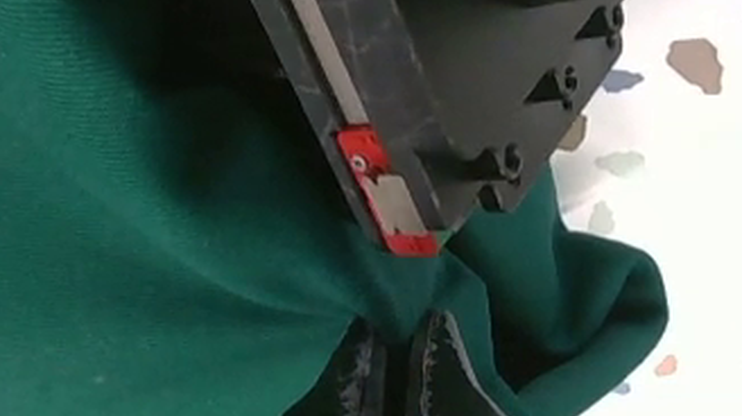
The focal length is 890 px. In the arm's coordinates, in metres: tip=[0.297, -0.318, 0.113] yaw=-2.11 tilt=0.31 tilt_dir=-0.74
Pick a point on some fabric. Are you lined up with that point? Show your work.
Fabric: pixel (30, 279)
Spot straight below the gripper: (410, 292)
Error right in the image: about -0.064 m
Error up in the image: about 0.005 m
Image right, in the arm's axes = (cos(yaw), sin(yaw)) = (cos(-2.11), sin(-2.11)) = (-0.513, -0.858)
Image up, in the arm's axes = (-sin(yaw), cos(yaw)) = (0.858, -0.513)
Move = error right * image right + error up * image up = -0.064 * (-0.513, -0.858) + 0.005 * (0.858, -0.513) = (0.037, 0.052) m
New position = tip + move = (0.297, -0.318) + (0.037, 0.052) = (0.334, -0.266) m
Length of the move = sqrt(0.037^2 + 0.052^2) = 0.064 m
Lined up (within 0.02 m)? 0.064 >= 0.02, so no
